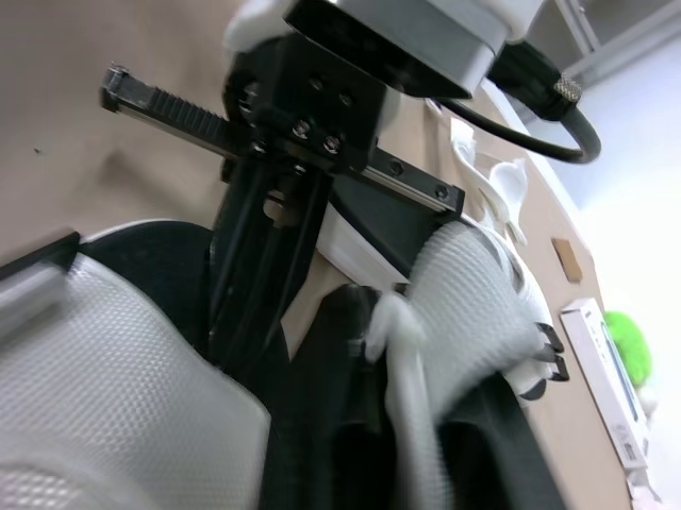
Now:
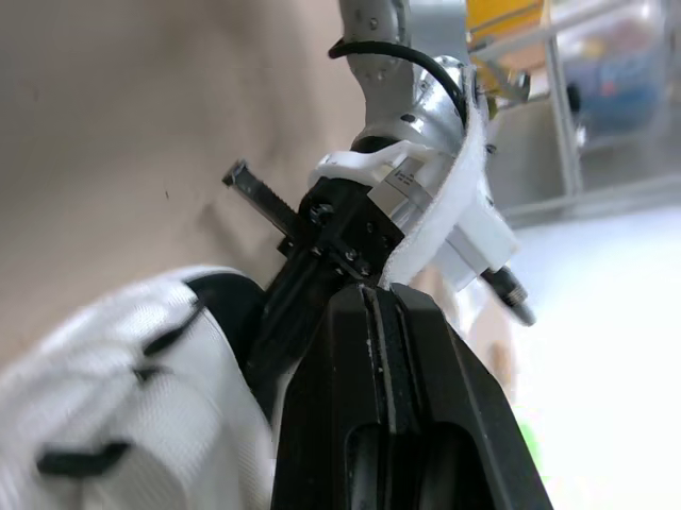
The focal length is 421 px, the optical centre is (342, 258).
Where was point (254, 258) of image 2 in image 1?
[206, 208]
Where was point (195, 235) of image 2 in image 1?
[103, 196]
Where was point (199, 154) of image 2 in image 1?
[76, 91]
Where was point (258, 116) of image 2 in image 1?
[156, 33]
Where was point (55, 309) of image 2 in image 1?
out of view
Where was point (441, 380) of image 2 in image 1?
on the gripper
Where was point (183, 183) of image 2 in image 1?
[62, 132]
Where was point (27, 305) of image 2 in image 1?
out of view
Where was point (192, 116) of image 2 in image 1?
[47, 42]
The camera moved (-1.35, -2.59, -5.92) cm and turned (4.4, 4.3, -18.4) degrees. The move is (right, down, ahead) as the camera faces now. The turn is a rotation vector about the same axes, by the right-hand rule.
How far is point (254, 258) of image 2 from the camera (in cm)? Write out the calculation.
Match in image 1: (206, 208)
Lens distortion: small
Corrected for the turn = (206, 208) rotated by (-4.4, -4.3, 18.4) degrees = (190, 193)
Shift in y = 193 - 258 = -65 px
Pixels from centre = 193 - 258 = -65 px
Depth = (focal length * move down - pixels from centre * move ahead) / shift = (421 * (-2.59) - (-65) * (-5.92)) / (-65) = (-1090.39 - 384.8) / (-65) = -1475.19 / (-65) = 22.7 cm
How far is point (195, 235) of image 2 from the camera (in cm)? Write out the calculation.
Match in image 1: (103, 196)
Lens distortion: small
Corrected for the turn = (103, 196) rotated by (-4.4, -4.3, 18.4) degrees = (92, 147)
Shift in x = 92 - 195 = -103 px
Pixels from centre = 92 - 342 = -250 px
Depth = (focal length * move right - pixels from centre * move ahead) / shift = (421 * (-1.35) - (-250) * (-5.92)) / (-103) = (-568.35 - 1480) / (-103) = -2048.35 / (-103) = 19.9 cm
